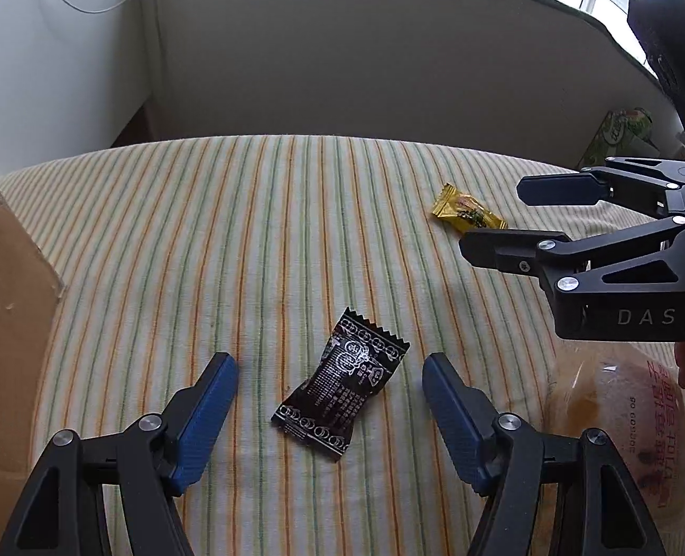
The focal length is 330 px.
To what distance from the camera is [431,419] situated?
11.3 cm

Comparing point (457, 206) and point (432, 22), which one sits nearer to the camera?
point (457, 206)

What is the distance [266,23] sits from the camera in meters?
0.417

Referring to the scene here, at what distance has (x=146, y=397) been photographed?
10.1 centimetres

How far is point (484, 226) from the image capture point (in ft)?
0.549

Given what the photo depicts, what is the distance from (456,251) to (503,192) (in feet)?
0.258

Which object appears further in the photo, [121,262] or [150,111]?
[150,111]

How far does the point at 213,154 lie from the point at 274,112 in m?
0.467

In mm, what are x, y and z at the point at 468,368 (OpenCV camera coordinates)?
(53, 38, 127)

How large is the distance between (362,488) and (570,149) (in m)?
0.949

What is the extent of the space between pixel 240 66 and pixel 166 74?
15.0 centimetres

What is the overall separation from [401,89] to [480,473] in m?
0.638

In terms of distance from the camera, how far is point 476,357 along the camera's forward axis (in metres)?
0.130

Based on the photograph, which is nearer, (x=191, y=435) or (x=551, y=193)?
(x=191, y=435)

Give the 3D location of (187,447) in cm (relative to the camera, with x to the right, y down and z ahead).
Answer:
(-4.0, 4.5, 7.0)

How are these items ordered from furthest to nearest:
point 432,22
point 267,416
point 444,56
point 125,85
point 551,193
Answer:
point 444,56 > point 432,22 > point 125,85 > point 551,193 > point 267,416

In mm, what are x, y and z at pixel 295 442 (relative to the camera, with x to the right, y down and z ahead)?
(-16, 57, 102)

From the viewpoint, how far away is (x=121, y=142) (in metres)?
0.477

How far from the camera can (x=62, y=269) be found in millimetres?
122

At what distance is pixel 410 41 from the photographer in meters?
0.463

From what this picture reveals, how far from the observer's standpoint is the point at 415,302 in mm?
142

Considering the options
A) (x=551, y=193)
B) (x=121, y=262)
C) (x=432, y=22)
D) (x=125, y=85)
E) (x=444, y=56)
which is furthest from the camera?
(x=444, y=56)

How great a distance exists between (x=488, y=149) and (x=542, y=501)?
74.8 centimetres
